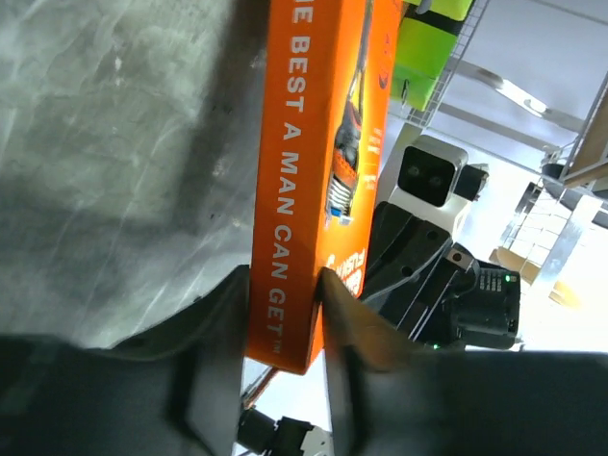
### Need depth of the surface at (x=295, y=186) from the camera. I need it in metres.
Maybe 0.125 m.

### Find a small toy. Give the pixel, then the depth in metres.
This photo doesn't show any small toy.

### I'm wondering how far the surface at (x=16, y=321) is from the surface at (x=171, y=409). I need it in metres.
Looks like 0.068 m.

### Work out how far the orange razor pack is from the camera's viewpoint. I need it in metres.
0.121 m from the camera.

